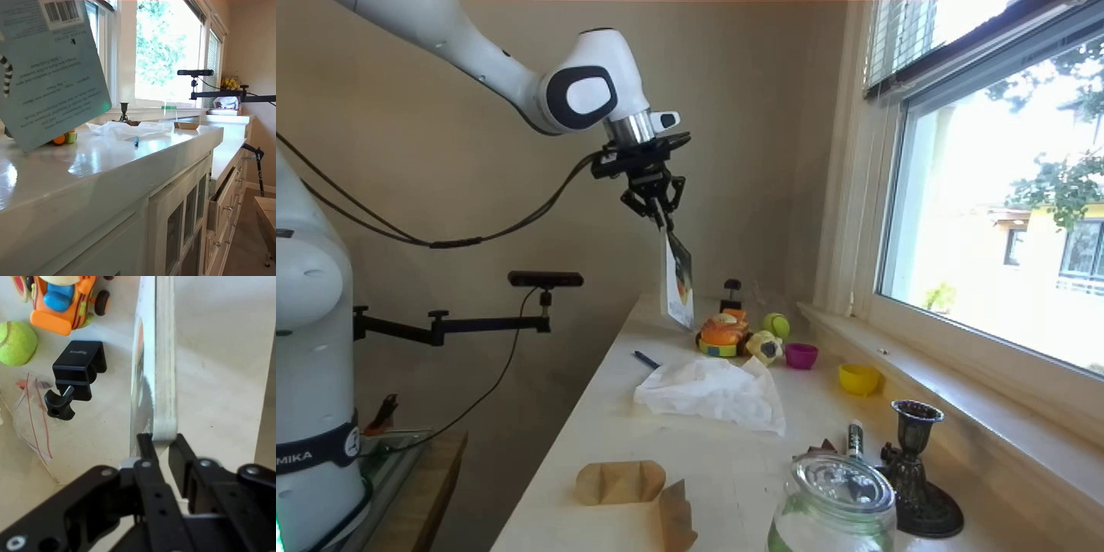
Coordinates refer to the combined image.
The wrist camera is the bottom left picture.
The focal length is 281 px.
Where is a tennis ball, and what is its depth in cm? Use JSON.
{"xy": [14, 342], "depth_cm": 38.8}
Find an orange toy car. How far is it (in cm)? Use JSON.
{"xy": [63, 304], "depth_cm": 31.2}
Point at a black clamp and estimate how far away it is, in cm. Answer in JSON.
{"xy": [79, 366], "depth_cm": 36.1}
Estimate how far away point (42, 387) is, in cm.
47.8
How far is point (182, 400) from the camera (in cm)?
43.4
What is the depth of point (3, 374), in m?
0.517
